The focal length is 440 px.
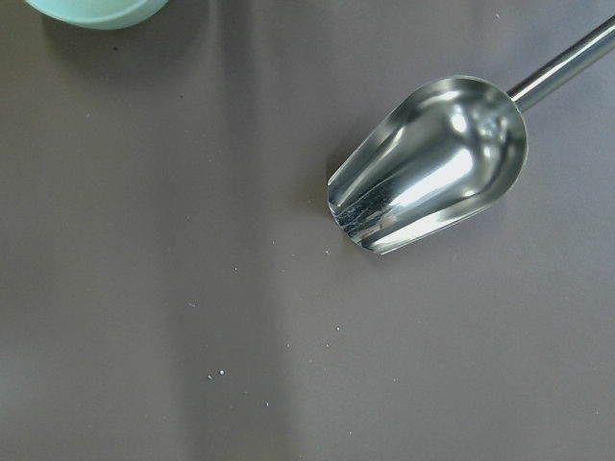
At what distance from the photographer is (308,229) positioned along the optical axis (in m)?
0.356

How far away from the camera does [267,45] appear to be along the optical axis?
13.80 inches

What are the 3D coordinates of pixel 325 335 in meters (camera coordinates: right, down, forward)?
(0.013, 0.086, 0.359)

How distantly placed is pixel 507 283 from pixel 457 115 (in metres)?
0.138

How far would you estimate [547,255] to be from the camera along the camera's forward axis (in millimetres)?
348

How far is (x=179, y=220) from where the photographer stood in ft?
1.181

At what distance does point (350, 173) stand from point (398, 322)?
0.412 feet

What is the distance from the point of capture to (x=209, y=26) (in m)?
0.352

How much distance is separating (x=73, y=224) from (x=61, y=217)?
0.011 metres

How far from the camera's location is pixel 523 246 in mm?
349

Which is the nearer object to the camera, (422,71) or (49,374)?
(422,71)

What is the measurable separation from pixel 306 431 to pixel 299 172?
0.211 meters

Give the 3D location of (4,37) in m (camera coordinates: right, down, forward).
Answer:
(-0.248, -0.156, 0.359)

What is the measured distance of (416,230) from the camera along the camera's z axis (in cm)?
33.4

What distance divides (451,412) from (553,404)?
0.082 metres

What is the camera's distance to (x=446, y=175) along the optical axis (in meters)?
0.325

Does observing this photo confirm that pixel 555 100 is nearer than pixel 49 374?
Yes

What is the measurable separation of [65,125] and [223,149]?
13.1 centimetres

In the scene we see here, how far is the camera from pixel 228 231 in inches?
14.12

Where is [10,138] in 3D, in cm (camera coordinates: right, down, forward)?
(-24.5, -7.4, 36.3)
